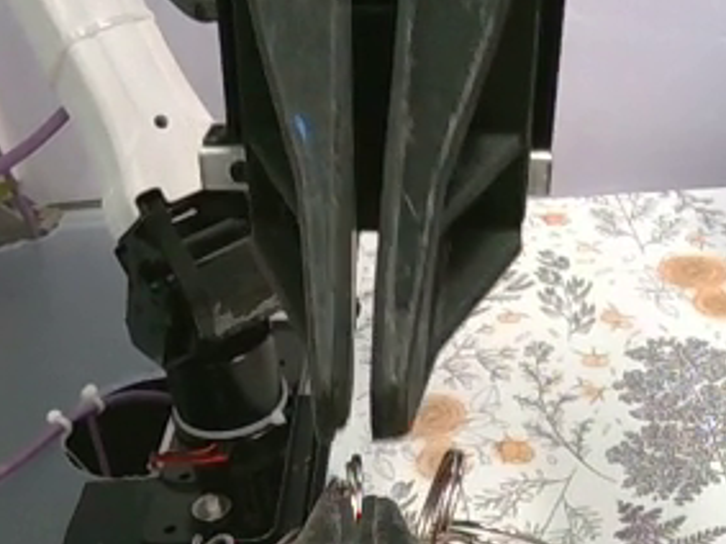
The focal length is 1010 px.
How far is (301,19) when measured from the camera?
17.8 centimetres

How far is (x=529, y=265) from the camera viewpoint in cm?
69.4

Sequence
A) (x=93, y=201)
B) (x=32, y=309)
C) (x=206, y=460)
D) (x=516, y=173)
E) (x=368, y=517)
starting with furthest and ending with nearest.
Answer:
(x=93, y=201)
(x=32, y=309)
(x=206, y=460)
(x=516, y=173)
(x=368, y=517)

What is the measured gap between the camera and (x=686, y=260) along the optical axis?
2.225 feet

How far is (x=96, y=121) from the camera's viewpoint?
0.482 metres

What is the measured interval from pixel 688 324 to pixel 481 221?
0.435m

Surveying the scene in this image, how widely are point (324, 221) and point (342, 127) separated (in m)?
0.017

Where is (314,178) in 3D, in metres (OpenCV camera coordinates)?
(-0.008, -0.015, 0.170)

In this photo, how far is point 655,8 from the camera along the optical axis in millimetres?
763

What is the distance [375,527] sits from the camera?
12.5 cm

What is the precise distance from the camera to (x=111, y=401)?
1.969 ft

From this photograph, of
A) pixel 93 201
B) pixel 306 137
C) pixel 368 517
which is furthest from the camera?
pixel 93 201

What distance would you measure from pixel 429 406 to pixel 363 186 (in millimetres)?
363

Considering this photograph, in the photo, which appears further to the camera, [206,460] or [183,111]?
[206,460]

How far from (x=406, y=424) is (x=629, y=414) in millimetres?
413

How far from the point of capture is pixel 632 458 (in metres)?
0.514

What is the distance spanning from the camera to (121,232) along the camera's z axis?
49.7 cm

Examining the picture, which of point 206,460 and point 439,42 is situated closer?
point 439,42

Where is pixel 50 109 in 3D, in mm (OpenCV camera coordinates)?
(-247, -127, 814)

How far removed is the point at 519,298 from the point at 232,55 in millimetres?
482

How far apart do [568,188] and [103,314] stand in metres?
0.385

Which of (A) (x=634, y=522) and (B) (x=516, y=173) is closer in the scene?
(B) (x=516, y=173)

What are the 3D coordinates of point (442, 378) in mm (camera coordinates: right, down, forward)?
(47, 63, 593)
